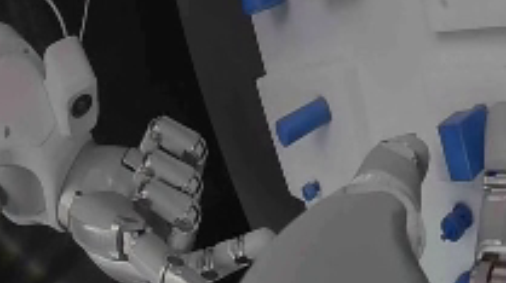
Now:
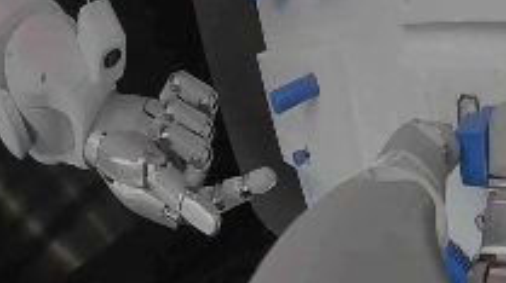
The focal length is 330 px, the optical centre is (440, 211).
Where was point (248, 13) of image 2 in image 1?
[244, 34]
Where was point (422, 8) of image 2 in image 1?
[464, 11]
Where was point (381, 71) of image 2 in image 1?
[408, 89]
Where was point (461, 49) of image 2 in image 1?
out of view
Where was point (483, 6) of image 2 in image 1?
out of view
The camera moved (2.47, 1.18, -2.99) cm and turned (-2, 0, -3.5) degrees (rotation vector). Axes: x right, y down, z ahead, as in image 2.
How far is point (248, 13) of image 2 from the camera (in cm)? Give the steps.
Same point in image 1: (244, 34)
Lens distortion: too large to triangulate
Estimated depth ≈ 31.8 cm
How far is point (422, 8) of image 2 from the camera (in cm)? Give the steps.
Same point in image 1: (464, 11)
Lens distortion: too large to triangulate
Estimated depth ≈ 16.3 cm
